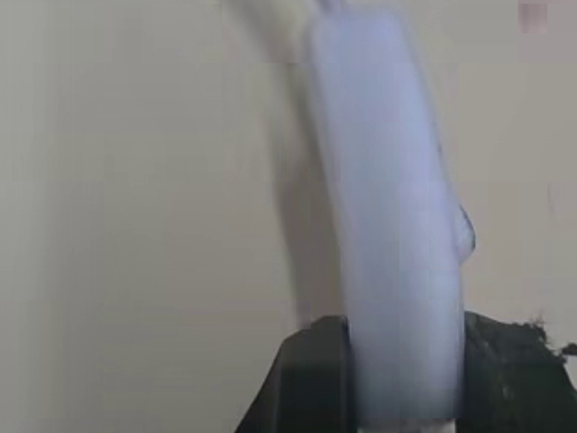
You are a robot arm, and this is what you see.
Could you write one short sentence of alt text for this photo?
A blurry, pale bluish-white elongated object stands out between dark gripper fingers against a plain greyish-beige surface.
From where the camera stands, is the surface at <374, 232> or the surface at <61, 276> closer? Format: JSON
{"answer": "surface at <374, 232>"}
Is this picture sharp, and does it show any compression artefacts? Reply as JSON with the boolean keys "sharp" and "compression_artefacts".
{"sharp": false, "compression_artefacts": true}
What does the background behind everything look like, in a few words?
A plain, pale greyish-beige surface
